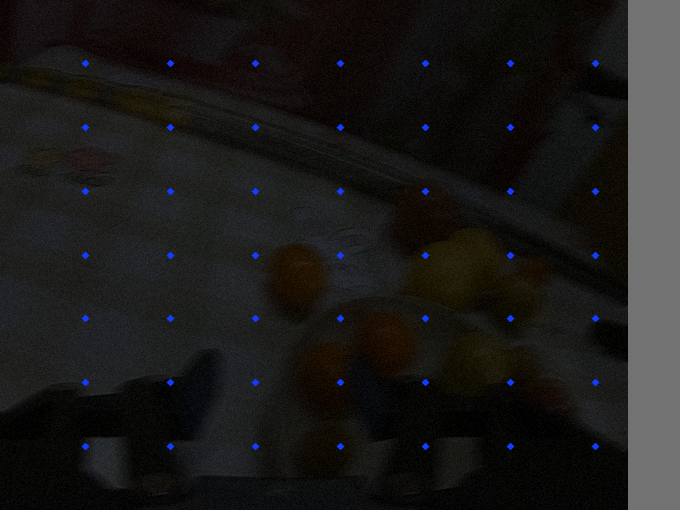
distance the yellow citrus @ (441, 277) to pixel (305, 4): 51.3 cm
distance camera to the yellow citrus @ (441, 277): 28.5 cm
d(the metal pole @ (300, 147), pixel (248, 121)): 5.5 cm
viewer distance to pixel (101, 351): 18.6 cm
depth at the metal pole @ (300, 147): 39.3 cm
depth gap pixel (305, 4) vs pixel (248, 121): 19.8 cm
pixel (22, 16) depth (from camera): 48.8 cm
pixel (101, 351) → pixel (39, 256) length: 7.6 cm
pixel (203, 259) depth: 26.4 cm
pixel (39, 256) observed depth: 20.7 cm
